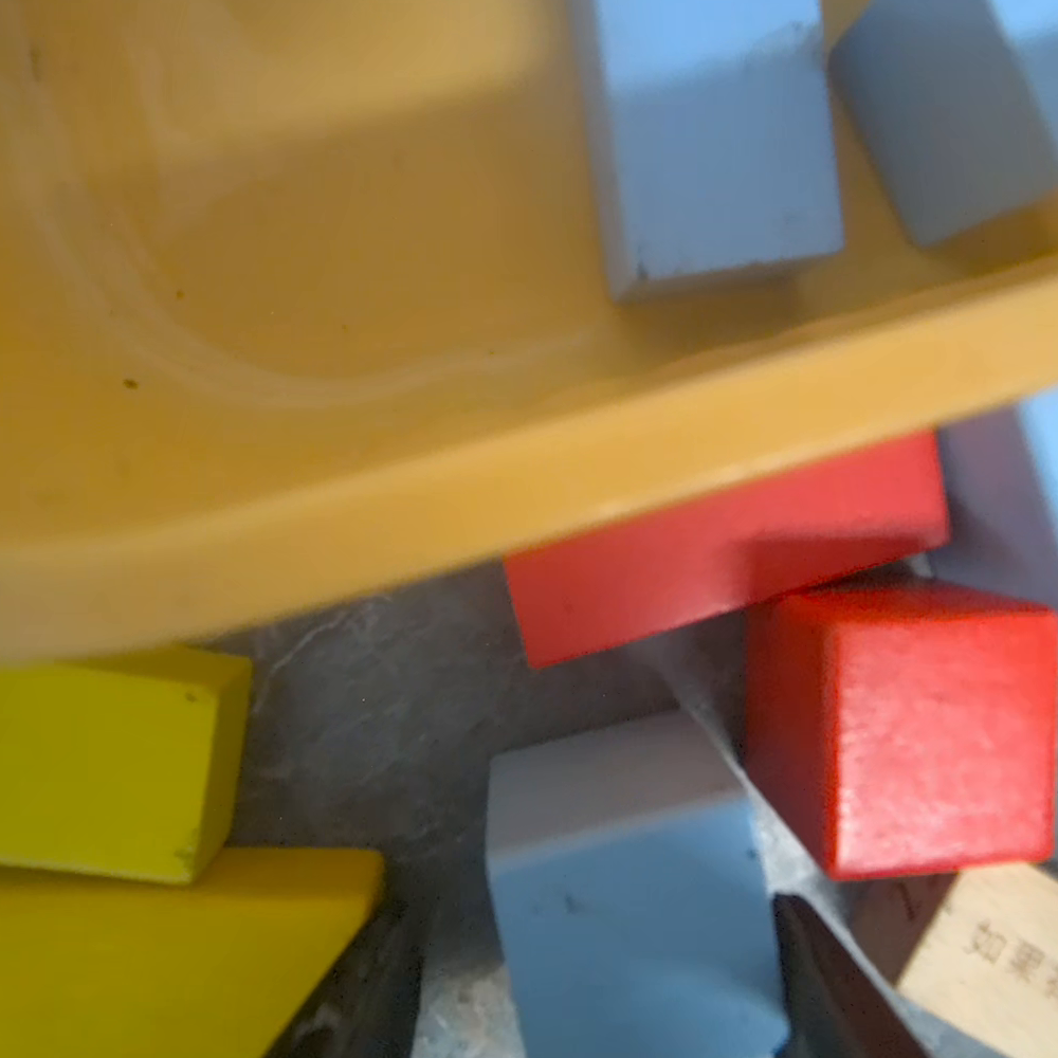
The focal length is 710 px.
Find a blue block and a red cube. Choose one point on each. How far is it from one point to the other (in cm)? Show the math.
Blue block: at (627, 875), depth ≈ 7.8 cm
Red cube: at (839, 517), depth ≈ 9.3 cm
Gap in the image plane ≈ 4.6 cm
Depth gap = 9.3 - 7.8 = 1.5 cm
Total distance = sqrt(gap in the image plane^2 + depth gap^2) = sqrt(4.6^2 + 1.5^2) = 4.8 cm
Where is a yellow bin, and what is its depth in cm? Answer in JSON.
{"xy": [105, 324], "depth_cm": 9.1}
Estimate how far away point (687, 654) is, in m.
0.107
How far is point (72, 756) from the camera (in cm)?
8.6
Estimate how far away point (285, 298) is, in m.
0.095
